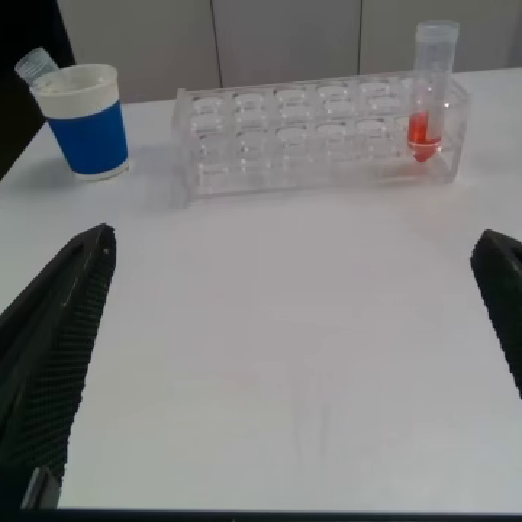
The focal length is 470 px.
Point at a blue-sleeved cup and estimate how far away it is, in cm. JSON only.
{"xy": [76, 93], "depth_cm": 39.9}
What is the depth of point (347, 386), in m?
0.263
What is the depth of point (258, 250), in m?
0.361
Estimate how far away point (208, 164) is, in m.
0.406
